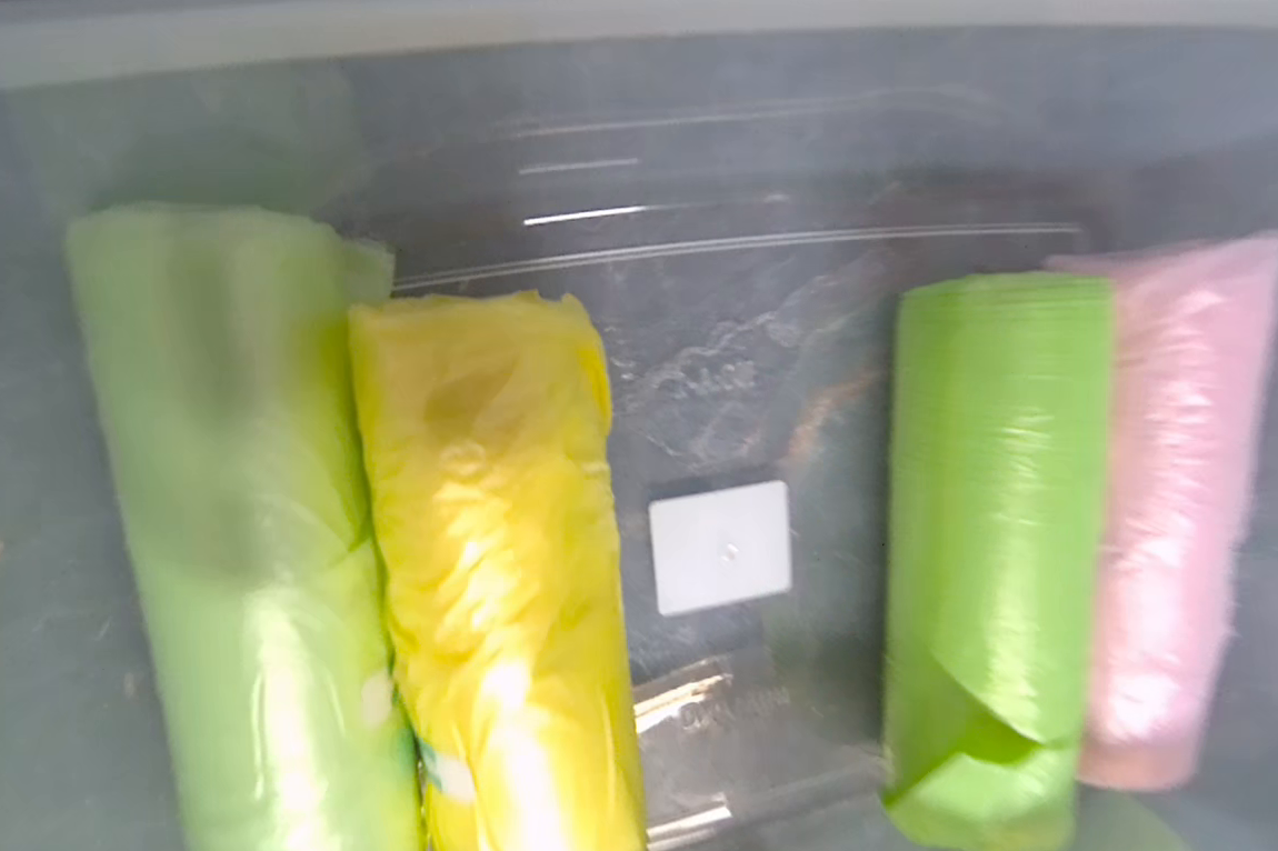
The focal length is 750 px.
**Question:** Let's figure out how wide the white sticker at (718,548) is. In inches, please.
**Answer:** My estimate is 1.6 in.

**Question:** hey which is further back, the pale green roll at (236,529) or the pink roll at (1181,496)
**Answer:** I'd go with the pink roll.

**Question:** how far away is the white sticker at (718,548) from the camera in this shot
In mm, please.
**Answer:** It's roughly 207 mm from the lens.

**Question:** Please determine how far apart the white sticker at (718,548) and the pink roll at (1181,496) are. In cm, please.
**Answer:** Around 11.9 cm, point to point.

